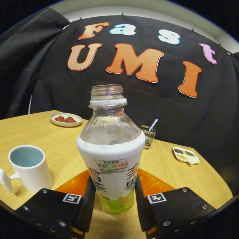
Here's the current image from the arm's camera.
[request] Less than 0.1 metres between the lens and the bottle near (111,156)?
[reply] yes
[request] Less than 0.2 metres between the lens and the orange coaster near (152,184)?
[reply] yes
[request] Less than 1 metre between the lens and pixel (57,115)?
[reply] yes
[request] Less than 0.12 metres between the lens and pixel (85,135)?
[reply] yes
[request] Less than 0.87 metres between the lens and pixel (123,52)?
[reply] yes
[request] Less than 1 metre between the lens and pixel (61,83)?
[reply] yes
